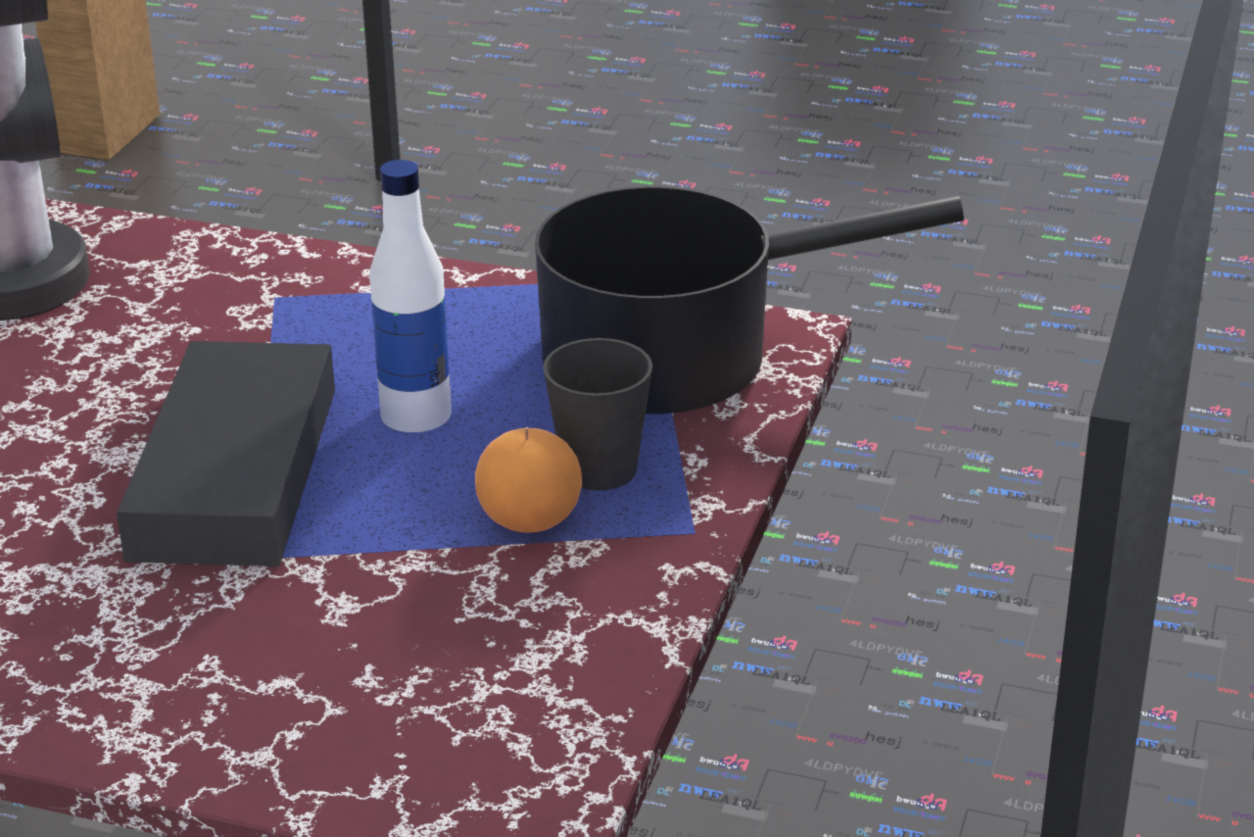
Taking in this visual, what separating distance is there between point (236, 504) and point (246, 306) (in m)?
0.392

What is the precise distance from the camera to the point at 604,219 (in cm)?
206.9

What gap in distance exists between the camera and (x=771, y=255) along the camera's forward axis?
1985 millimetres

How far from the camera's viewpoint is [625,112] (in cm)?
417.4

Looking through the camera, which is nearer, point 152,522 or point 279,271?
point 152,522

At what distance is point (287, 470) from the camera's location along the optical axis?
1.811 m

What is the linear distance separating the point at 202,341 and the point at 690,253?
442mm

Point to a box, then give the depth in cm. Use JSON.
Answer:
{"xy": [228, 455], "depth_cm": 183.0}

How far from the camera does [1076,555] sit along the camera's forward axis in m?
1.218

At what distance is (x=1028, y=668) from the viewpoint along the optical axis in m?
2.836

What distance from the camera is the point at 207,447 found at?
1.840 m

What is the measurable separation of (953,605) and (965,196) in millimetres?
1132

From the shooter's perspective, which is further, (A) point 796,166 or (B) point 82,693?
(A) point 796,166

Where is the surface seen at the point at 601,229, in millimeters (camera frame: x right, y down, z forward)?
(-23, -169, 2072)

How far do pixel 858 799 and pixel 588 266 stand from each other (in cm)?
85.3

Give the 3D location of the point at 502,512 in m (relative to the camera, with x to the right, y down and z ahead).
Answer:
(-0.096, 0.072, 1.785)

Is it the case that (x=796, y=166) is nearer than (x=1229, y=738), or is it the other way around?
(x=1229, y=738)

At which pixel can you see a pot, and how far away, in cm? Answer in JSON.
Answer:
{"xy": [677, 259], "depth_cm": 209.7}

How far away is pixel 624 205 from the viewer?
6.788 feet
